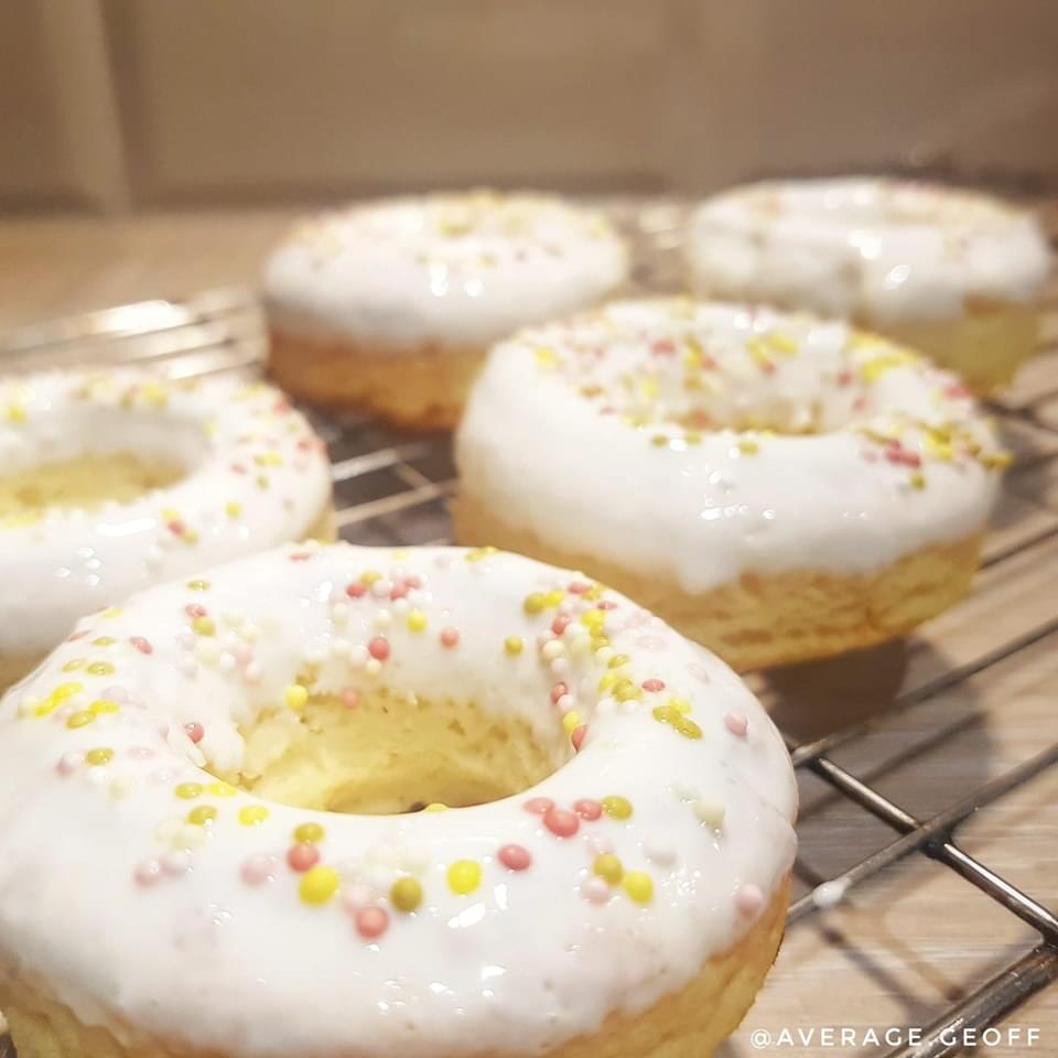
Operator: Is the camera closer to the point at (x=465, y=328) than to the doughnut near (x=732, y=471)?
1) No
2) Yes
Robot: 1
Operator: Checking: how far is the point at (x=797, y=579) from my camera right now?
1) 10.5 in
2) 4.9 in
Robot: 1
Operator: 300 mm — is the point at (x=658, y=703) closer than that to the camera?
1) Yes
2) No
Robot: 1
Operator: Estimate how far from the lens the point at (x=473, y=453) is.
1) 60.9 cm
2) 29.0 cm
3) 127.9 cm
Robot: 2
